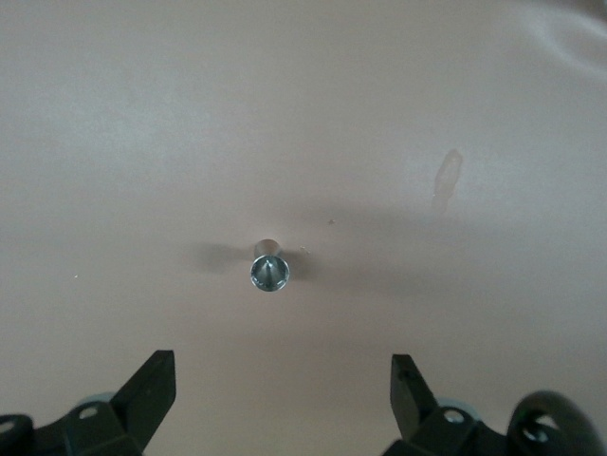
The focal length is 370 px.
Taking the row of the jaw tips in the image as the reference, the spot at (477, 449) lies below it.
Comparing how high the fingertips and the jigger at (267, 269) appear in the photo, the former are lower.
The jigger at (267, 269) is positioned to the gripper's left.
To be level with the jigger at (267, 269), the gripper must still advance 303 mm.
